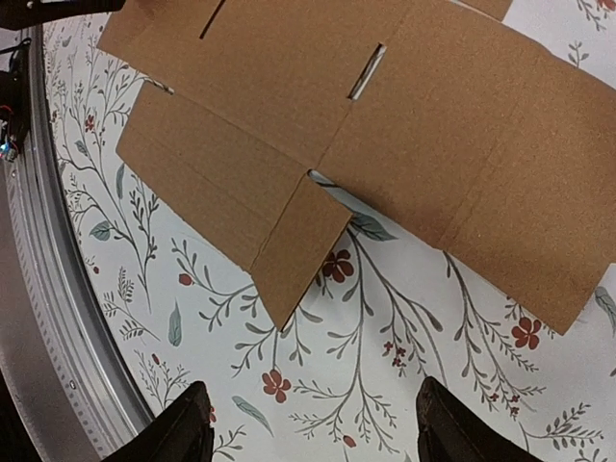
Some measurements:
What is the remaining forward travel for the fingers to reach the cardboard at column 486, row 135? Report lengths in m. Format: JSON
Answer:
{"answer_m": 0.056}
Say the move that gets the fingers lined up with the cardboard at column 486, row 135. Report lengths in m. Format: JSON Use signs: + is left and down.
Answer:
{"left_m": -0.070, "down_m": -0.073}
